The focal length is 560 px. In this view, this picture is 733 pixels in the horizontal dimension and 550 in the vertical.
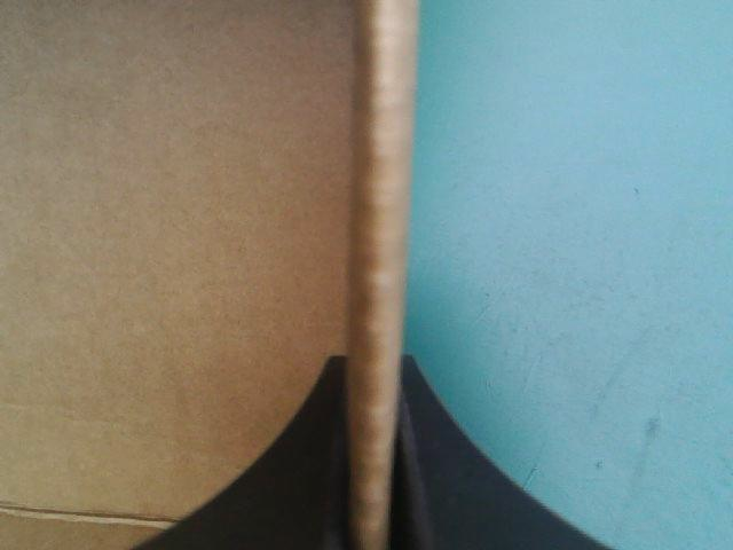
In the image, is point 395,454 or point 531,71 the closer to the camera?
point 395,454

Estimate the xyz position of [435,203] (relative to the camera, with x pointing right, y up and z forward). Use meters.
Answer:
(0.049, 0.031, 0.390)

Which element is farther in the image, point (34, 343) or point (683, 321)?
point (683, 321)

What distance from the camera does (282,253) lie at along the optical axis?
173 mm

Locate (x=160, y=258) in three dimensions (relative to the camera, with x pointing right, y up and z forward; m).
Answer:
(-0.063, -0.003, 0.176)

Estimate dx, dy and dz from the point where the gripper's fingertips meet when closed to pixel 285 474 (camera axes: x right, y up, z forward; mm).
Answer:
(-12, 2, -47)

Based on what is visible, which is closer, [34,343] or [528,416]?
[34,343]

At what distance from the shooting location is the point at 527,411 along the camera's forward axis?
13.61 inches

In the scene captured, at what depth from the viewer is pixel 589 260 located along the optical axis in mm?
361

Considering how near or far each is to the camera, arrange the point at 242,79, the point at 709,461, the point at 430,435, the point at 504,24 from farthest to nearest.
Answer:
the point at 504,24, the point at 709,461, the point at 242,79, the point at 430,435

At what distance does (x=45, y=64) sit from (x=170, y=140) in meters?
0.04

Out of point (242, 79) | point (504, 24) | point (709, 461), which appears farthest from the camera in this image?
point (504, 24)

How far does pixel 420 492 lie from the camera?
0.07 meters

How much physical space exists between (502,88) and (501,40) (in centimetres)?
3.9

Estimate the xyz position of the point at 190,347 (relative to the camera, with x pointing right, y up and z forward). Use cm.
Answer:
(-5.6, -3.2, 18.4)

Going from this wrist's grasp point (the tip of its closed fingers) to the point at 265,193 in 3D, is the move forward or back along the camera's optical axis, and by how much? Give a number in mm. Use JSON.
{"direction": "forward", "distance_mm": 47}

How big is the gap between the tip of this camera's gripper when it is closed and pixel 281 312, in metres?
0.06

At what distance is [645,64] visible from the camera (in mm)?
388

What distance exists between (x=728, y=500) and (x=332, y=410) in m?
0.32

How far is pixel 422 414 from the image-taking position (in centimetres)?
9.4

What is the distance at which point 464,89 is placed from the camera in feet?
1.34

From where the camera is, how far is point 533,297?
36.2 centimetres

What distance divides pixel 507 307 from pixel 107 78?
0.27 m

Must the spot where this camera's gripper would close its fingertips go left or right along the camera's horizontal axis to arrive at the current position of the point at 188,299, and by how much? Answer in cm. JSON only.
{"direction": "left", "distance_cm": 5.7}

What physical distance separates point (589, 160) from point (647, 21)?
11.0 centimetres

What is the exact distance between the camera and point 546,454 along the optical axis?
338 mm

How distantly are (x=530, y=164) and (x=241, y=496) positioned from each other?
0.35 meters
